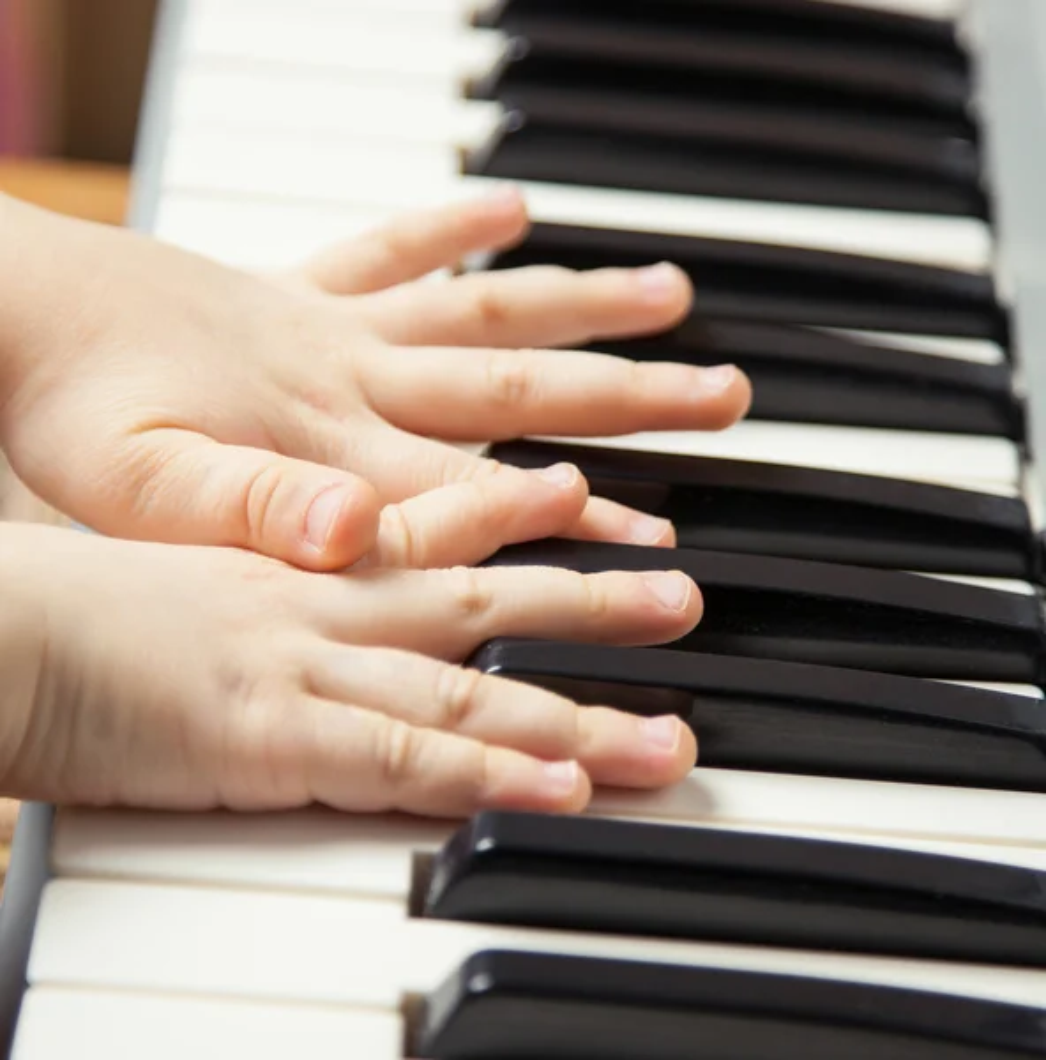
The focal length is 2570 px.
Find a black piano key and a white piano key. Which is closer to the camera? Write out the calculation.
Black piano key: at (810, 511), depth ≈ 37.7 cm
White piano key: at (545, 200), depth ≈ 42.7 cm
Compare the depths: 37.7 < 42.7
Answer: black piano key
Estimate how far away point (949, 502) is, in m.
0.380
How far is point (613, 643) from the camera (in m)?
0.354
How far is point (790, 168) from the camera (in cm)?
43.9
